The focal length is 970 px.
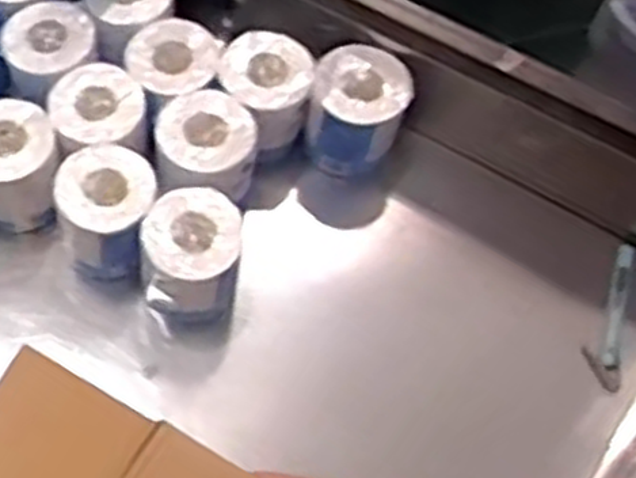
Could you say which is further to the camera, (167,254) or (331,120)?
(331,120)

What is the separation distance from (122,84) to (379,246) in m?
0.327

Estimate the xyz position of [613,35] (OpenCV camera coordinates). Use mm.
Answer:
(397, -279, 1440)

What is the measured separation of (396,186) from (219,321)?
29.7 cm

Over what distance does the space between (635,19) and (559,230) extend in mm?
387

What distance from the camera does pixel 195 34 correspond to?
1041 millimetres

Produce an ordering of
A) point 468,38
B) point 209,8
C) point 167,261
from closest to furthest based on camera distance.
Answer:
point 167,261
point 468,38
point 209,8

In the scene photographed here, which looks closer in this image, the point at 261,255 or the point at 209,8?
the point at 261,255

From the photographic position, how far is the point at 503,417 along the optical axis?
42.82 inches

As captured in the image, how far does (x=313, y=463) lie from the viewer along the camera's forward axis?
3.382 feet

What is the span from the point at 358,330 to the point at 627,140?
1.053 ft

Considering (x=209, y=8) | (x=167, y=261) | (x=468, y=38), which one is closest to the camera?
(x=167, y=261)

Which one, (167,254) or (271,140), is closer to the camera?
(167,254)

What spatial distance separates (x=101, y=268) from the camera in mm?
1007

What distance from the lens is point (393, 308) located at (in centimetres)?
108.3

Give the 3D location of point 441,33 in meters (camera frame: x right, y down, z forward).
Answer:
(0.121, -0.210, 1.035)

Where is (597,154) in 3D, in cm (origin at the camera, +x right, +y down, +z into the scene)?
(27.2, -8.4, 103.8)

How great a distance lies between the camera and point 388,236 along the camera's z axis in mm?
1094

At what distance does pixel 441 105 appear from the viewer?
43.28 inches

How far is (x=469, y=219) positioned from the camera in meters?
1.190

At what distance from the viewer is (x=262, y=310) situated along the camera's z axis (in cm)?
103.4

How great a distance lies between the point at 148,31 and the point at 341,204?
0.311m

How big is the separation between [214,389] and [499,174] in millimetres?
408
